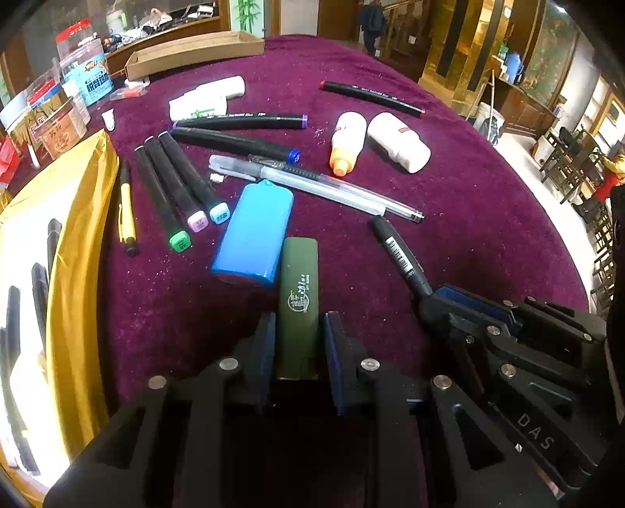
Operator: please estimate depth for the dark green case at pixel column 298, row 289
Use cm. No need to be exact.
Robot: 13
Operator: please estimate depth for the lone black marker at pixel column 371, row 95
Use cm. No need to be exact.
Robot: 26
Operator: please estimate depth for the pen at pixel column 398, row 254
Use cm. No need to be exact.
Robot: 14
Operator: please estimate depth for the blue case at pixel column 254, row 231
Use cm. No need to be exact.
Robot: 14
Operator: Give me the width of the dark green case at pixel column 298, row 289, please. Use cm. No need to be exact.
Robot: 2
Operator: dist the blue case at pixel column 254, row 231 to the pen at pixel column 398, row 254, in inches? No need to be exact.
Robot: 4
